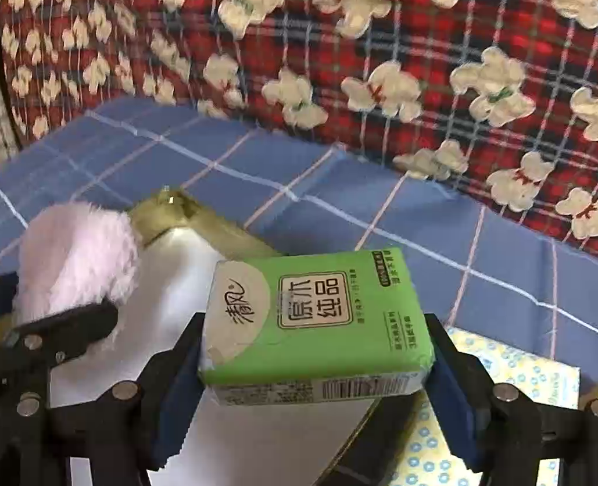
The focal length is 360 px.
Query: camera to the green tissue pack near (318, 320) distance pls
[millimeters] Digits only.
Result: 102
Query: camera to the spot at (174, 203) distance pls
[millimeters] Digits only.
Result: 246
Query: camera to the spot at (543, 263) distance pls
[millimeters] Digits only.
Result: 281
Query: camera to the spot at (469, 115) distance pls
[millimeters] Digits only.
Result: 276
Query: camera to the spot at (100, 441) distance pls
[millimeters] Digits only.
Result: 58
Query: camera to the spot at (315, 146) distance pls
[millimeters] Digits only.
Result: 381
